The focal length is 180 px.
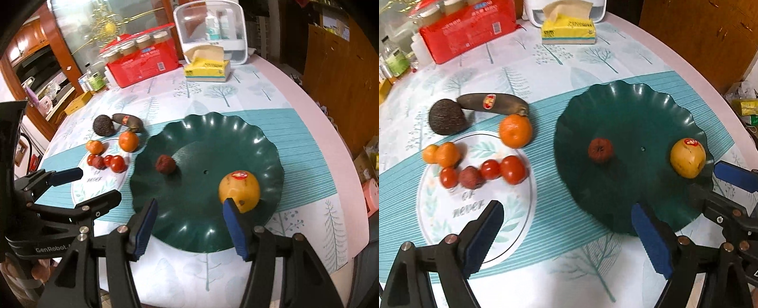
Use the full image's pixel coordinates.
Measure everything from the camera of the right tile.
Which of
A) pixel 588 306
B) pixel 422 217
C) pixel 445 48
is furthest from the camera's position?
pixel 445 48

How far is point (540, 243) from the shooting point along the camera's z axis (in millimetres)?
184

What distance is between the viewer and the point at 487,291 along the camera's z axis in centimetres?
14.9

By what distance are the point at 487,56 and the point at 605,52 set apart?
0.303m

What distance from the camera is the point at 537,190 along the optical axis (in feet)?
0.705

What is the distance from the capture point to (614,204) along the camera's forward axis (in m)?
0.194

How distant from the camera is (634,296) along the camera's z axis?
149mm

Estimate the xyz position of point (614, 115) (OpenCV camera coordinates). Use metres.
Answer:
(0.071, -0.060, 0.263)

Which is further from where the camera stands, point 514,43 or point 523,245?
point 514,43

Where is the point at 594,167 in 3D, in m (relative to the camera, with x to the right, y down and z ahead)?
(0.032, 0.017, 0.221)

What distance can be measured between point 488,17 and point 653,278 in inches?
25.92

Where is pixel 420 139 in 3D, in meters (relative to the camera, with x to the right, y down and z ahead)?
(-0.286, -0.028, 0.253)

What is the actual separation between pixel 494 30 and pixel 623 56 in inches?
14.97

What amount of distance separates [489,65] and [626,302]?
504 millimetres

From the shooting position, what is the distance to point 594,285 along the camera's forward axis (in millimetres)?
159

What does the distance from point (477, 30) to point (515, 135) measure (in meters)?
0.412

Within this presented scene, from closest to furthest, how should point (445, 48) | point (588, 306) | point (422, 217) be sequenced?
point (588, 306)
point (422, 217)
point (445, 48)

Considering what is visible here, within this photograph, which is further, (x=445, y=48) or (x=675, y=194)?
(x=445, y=48)

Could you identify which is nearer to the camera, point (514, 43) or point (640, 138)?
point (640, 138)

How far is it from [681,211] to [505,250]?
0.723 ft

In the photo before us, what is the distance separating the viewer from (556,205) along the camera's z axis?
0.206 m

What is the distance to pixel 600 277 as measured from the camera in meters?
0.164

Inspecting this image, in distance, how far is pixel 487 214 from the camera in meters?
0.089
